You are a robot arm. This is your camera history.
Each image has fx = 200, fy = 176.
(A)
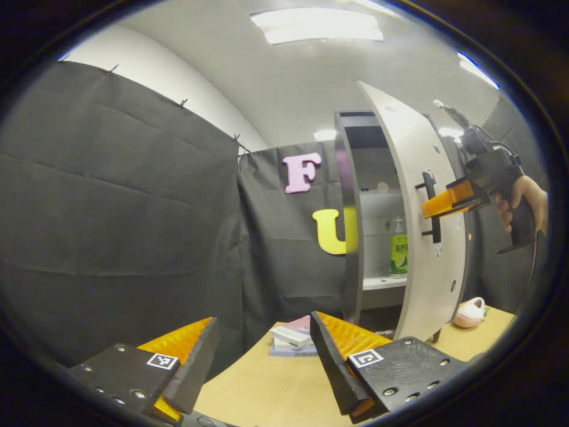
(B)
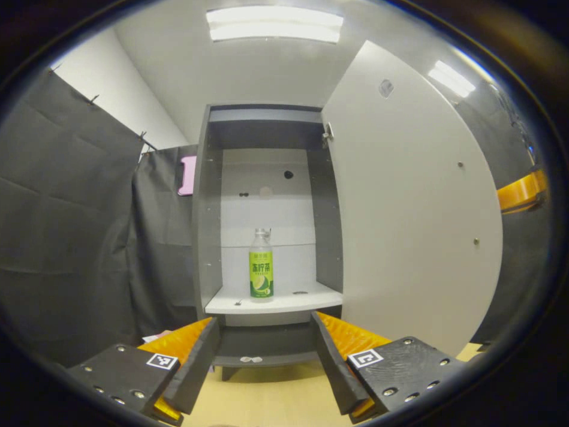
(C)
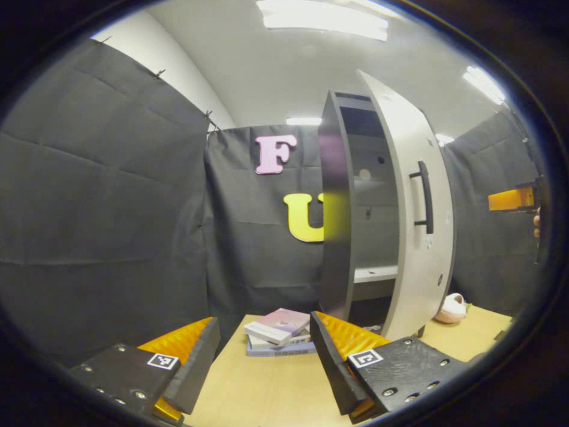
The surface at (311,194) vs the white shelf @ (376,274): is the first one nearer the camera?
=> no
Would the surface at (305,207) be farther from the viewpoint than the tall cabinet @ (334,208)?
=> yes
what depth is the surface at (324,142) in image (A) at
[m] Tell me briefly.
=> Looks like 1.44 meters.
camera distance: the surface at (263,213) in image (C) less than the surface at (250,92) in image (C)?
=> yes
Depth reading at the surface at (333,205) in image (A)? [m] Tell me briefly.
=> Approximately 1.24 meters.
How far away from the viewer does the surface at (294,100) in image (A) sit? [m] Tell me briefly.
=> Somewhere near 2.41 meters.
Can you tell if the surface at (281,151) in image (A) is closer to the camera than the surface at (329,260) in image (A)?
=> no
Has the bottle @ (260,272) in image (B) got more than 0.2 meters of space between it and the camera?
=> yes
